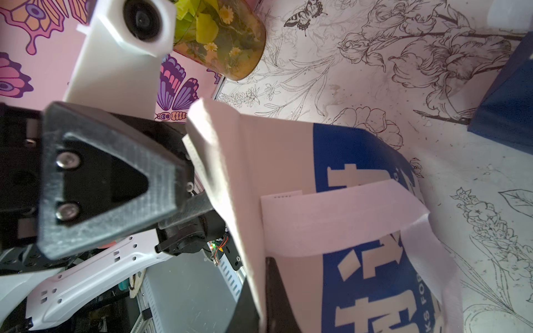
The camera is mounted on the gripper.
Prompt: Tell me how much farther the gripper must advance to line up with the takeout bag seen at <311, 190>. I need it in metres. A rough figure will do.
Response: Around 0.03 metres.

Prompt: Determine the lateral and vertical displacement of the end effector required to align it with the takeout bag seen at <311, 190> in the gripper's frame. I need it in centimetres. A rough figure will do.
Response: Right by 3 centimetres / up by 3 centimetres.

